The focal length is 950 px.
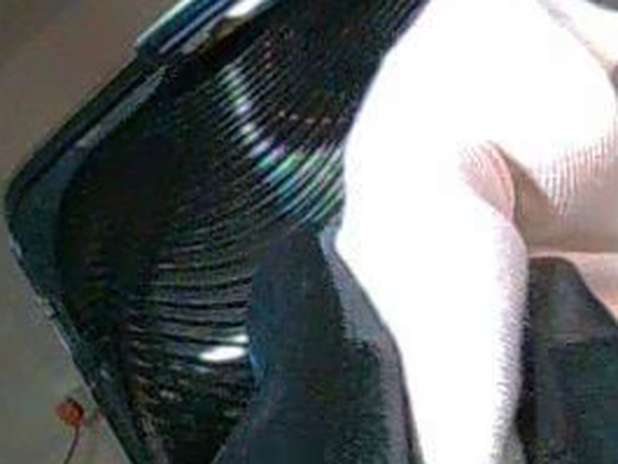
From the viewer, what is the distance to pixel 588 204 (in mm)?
106

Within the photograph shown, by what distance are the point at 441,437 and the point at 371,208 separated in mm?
30

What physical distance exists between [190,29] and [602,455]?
0.712 metres

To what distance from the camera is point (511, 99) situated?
105 mm

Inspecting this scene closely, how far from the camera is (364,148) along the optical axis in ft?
0.344

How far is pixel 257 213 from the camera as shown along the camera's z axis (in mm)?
707

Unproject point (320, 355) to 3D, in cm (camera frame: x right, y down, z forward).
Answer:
(0.1, 0.9, 7.1)

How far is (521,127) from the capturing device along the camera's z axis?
0.338 ft

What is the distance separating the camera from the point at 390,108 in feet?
0.362

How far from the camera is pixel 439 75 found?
112 millimetres

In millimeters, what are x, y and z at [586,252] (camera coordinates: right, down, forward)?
(33, 2, 109)

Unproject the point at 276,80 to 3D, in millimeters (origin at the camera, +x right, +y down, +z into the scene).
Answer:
(-24, -114, 715)

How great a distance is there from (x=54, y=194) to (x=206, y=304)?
7.11 inches

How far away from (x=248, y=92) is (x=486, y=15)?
2.015 ft

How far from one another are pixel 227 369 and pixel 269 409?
2.139 ft

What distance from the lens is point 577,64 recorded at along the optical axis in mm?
109

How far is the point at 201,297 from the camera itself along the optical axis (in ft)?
2.370

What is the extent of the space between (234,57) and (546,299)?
672 millimetres
